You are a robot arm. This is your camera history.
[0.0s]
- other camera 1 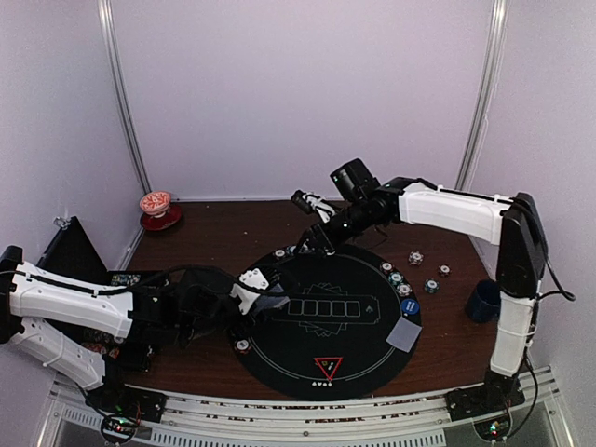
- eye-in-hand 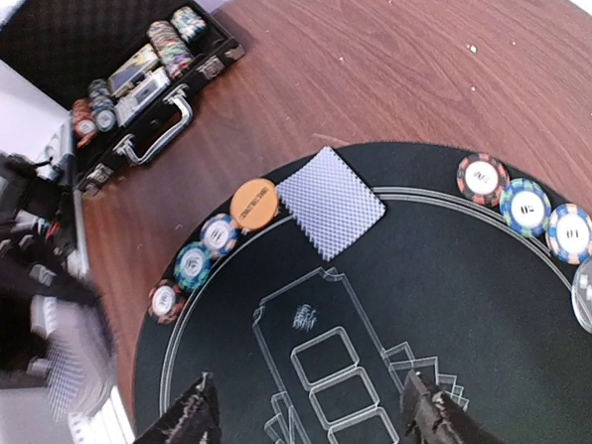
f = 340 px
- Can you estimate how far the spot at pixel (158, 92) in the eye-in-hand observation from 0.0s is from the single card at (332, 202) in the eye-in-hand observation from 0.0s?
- 0.266 metres
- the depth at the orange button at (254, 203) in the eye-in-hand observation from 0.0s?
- 0.308 metres
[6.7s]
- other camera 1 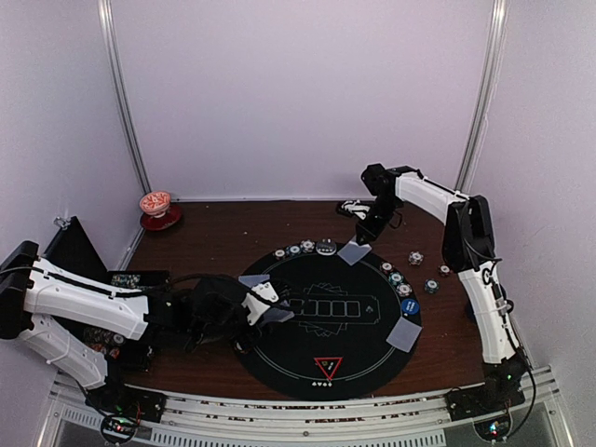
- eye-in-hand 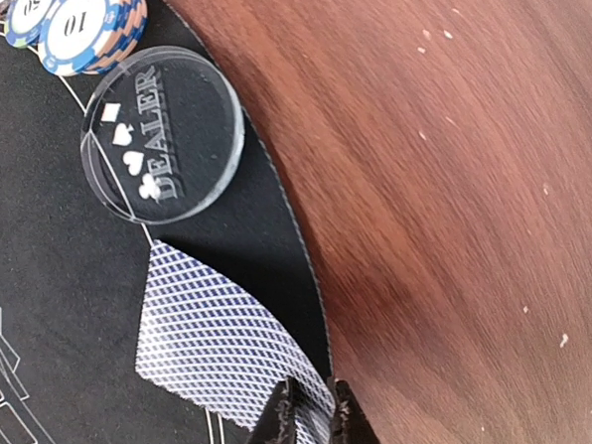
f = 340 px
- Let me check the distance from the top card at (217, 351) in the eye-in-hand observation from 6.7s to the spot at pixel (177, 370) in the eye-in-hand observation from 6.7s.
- 0.022 metres
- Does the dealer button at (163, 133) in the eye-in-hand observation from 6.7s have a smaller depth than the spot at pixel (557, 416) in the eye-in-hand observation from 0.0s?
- yes
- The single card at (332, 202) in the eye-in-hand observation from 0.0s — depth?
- 0.282 metres
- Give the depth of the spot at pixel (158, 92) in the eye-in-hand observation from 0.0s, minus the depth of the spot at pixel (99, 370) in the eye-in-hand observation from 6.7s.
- 0.253 metres
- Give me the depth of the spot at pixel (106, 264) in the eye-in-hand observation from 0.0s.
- 0.374 metres
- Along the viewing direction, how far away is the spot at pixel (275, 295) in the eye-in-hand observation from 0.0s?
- 0.277 metres
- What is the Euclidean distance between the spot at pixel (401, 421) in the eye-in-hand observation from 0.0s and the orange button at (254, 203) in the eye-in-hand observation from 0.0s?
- 0.223 metres
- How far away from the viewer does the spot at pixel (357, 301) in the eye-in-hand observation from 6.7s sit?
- 0.114 metres
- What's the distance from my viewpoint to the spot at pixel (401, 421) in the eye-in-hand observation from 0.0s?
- 0.209 metres
